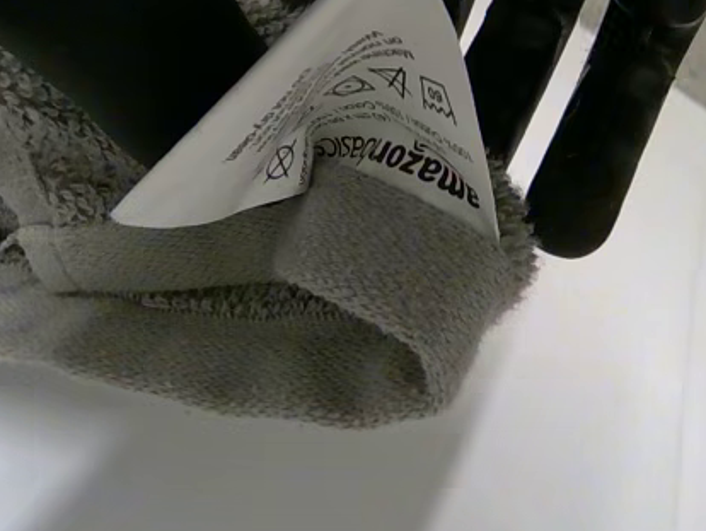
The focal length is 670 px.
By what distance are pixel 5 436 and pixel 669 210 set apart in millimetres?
373

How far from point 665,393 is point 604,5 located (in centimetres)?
44.7

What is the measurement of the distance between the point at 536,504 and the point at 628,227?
0.650ft

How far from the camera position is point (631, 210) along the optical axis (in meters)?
0.377

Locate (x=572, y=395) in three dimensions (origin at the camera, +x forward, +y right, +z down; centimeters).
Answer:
(25.2, 8.2, 4.8)

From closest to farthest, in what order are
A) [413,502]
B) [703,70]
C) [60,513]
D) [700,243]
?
1. [60,513]
2. [413,502]
3. [700,243]
4. [703,70]

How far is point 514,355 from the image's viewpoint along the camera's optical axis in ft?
0.825

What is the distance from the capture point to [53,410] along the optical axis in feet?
0.533

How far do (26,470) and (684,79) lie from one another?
63.2cm

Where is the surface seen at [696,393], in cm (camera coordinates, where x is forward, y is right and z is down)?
(29.0, 14.8, 5.5)

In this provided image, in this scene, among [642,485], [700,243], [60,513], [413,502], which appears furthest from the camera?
[700,243]

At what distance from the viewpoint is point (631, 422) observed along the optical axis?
258 mm

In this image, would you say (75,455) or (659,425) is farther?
(659,425)

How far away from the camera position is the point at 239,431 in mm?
179

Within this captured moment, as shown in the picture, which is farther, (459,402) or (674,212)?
(674,212)

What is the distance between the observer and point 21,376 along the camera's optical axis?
0.164 metres

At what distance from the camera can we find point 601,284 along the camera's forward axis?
1.019 ft

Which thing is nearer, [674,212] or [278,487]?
[278,487]

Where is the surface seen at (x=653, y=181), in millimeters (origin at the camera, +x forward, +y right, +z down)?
(420, 190, -53)

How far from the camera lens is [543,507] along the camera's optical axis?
8.37 inches

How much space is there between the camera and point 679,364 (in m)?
0.298

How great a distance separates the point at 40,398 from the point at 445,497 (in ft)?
0.373

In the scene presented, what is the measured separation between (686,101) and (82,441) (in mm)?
597
